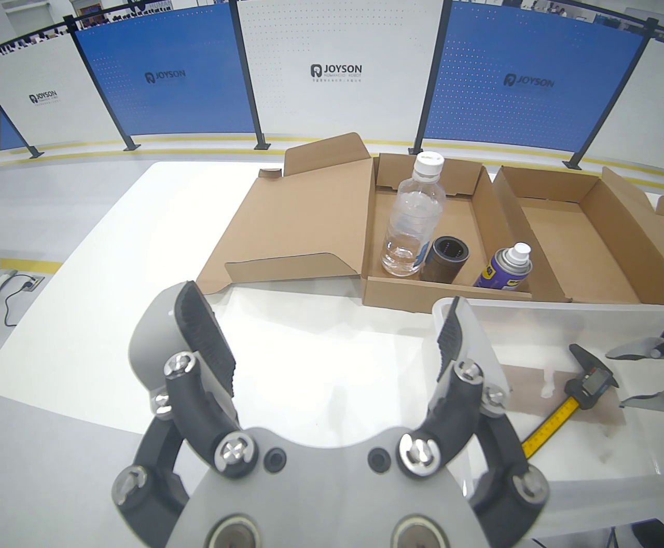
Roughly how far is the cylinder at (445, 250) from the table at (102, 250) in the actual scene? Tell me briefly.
61.3 cm or so.
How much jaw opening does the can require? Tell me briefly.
4.5 cm wide.
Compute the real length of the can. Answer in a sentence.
It comes to about 6.4 cm.
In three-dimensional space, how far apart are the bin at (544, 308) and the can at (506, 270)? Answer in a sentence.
My estimate is 5.7 cm.
